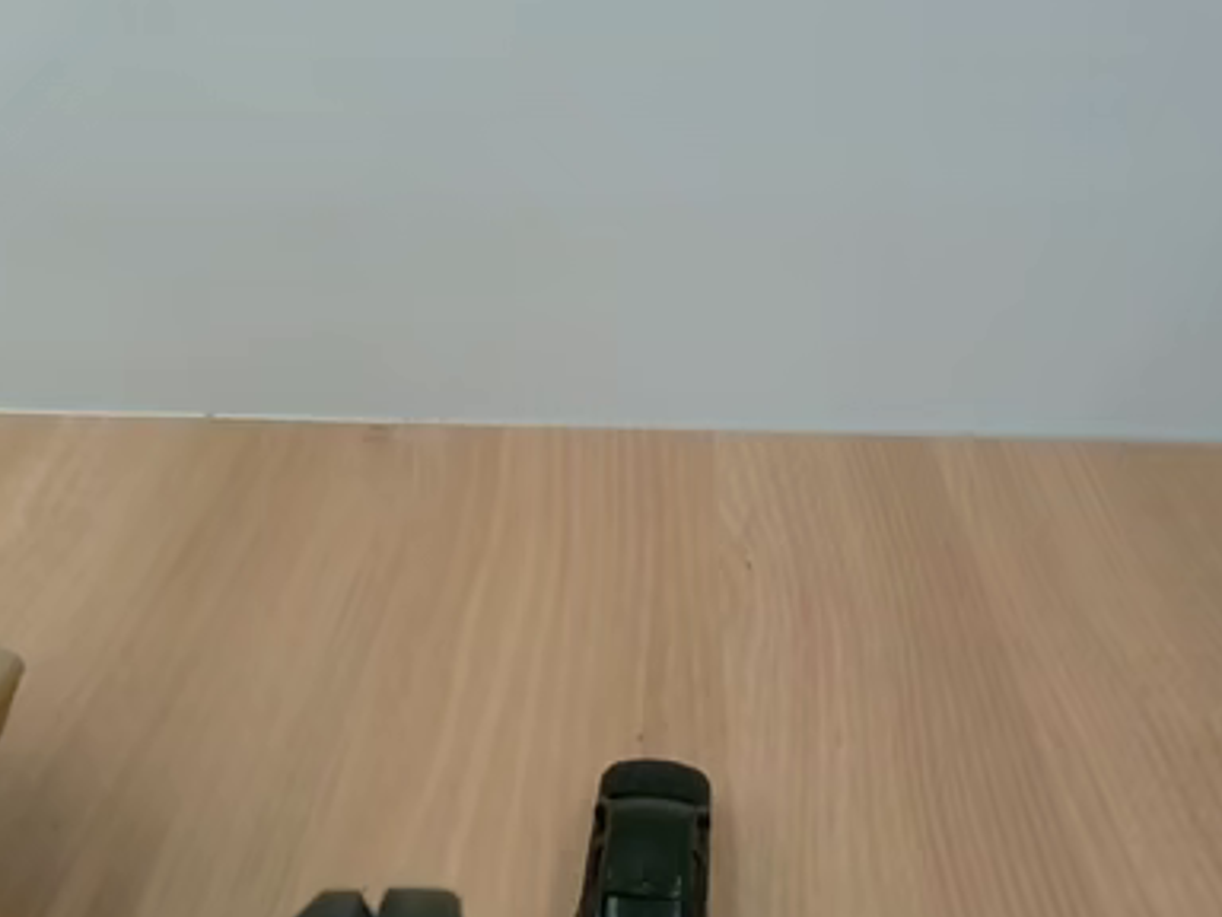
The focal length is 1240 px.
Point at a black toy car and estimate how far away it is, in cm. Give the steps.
Pixel: (653, 816)
Edge pixels: (586, 874), (707, 881)
Span in the image = √((707 - 586)² + (881 - 874)²) = 121 px
Physical span ≈ 2.6 cm
Distance from the camera = focal length × physical span / span in the image = 1240 × 2.6 / 121 = 26.6 cm
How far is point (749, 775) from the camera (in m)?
0.32
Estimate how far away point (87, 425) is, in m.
0.50
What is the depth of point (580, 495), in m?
0.44
